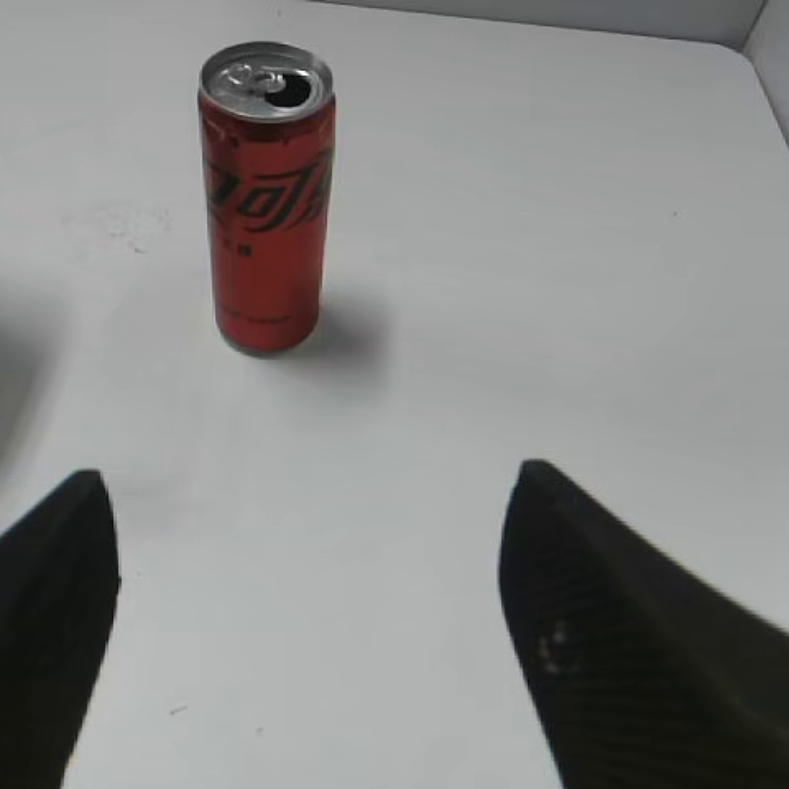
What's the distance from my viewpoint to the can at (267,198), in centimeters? 32.6 cm
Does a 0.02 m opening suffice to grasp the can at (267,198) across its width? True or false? False
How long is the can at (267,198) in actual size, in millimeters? 145 mm
